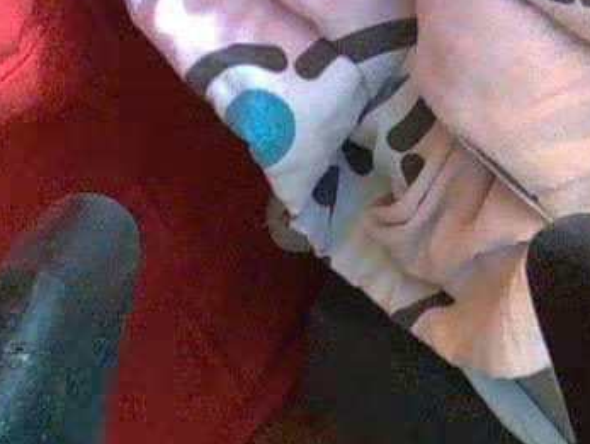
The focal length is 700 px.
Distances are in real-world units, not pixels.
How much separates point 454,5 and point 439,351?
0.13 meters

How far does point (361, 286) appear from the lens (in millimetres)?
301

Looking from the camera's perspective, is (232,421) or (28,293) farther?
(232,421)

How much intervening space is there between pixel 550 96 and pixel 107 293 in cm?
15.1

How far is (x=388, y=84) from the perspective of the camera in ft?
0.79

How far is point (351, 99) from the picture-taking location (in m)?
0.23

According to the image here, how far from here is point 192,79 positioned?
22.4 centimetres

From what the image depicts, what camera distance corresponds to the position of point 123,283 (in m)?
0.09

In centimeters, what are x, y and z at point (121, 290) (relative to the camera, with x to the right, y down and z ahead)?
(-2.2, 0.9, 8.6)

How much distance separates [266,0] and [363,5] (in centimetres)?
3.3

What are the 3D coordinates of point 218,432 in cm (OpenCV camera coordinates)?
(-6.1, 16.6, 54.1)

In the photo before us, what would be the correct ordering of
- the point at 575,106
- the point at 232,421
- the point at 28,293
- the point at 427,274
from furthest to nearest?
the point at 232,421
the point at 427,274
the point at 575,106
the point at 28,293

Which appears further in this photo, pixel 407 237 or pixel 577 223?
pixel 407 237

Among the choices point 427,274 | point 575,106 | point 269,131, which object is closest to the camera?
point 575,106

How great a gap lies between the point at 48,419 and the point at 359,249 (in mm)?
237

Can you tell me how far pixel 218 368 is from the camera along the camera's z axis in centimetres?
52.2

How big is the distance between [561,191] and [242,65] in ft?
0.35

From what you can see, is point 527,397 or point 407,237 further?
point 527,397

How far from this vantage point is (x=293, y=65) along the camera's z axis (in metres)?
0.23

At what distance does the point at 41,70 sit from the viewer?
24.7cm

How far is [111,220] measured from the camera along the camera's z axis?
9.3 cm

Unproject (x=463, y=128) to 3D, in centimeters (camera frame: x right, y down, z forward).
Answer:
(5.0, -2.8, 20.5)

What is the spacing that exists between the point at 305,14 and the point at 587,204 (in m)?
0.11
